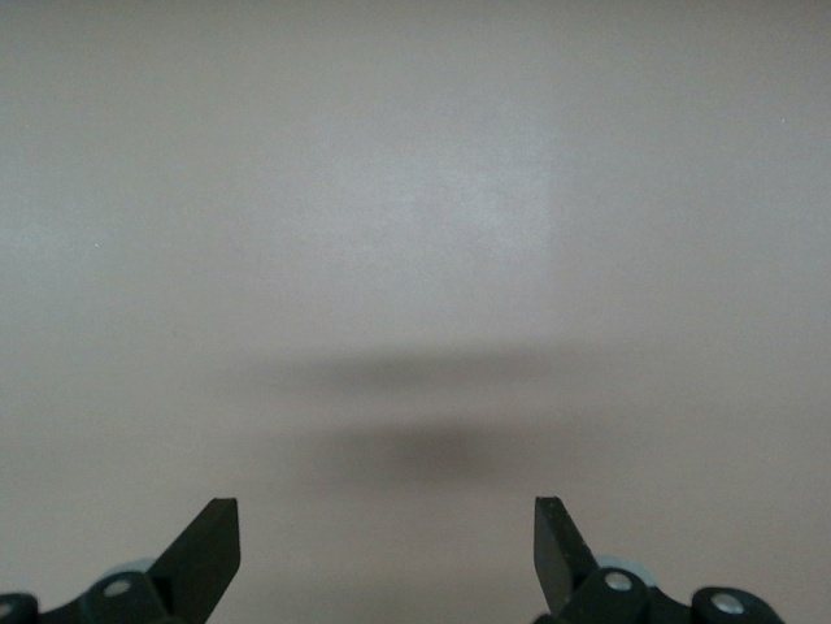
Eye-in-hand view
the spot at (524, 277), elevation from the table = 0 mm
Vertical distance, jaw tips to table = 258 mm
